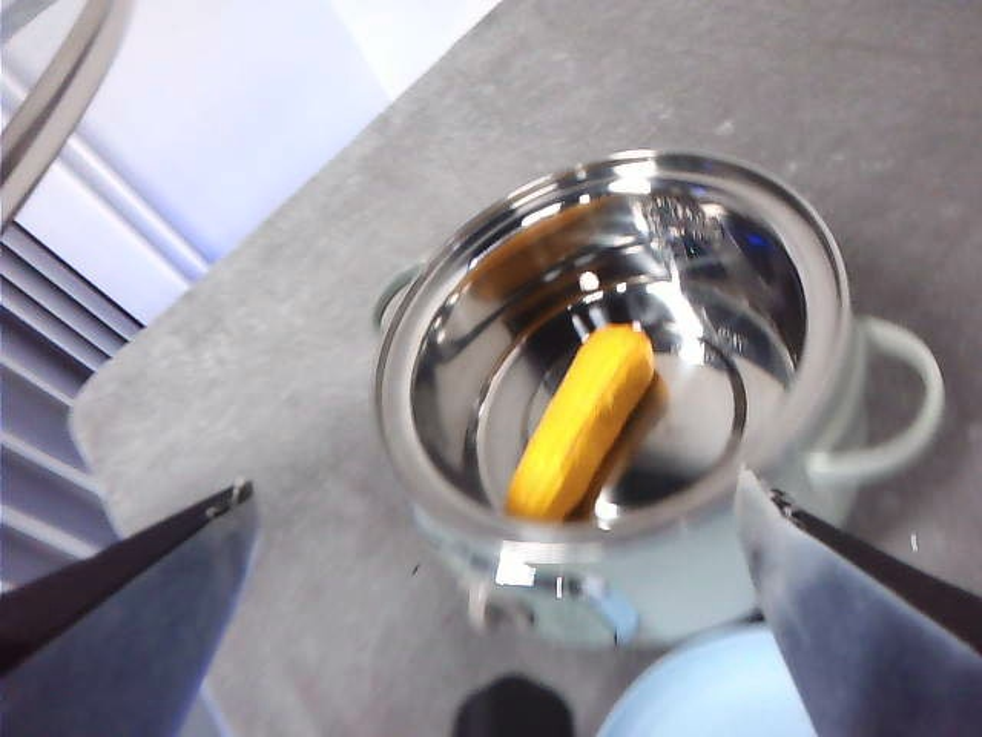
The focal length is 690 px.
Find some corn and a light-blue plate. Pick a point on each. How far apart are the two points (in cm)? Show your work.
Corn: at (583, 423), depth ≈ 36.8 cm
Light-blue plate: at (691, 693), depth ≈ 34.1 cm
Offset across the image ≈ 13.9 cm
Depth offset = 36.8 - 34.1 = 2.7 cm
Straight-line distance = √(offset across the image² + depth offset²) = √(13.9² + 2.7²) = 14.2 cm
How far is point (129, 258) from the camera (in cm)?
136.0
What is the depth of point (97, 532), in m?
1.574
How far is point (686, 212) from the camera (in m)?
0.376
